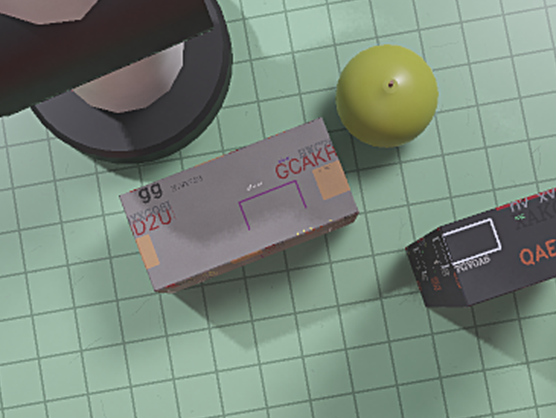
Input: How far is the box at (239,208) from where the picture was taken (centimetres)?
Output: about 58.2 cm
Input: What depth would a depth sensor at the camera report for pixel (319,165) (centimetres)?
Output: about 58.3 cm
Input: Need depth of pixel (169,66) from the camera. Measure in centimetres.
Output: about 60.2 cm
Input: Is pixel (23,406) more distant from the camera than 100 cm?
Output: no
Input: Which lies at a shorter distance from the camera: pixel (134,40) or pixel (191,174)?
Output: pixel (134,40)
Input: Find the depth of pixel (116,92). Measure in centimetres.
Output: about 57.7 cm
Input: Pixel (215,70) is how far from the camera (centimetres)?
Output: about 63.0 cm
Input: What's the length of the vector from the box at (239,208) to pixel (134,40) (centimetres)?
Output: about 14.5 cm
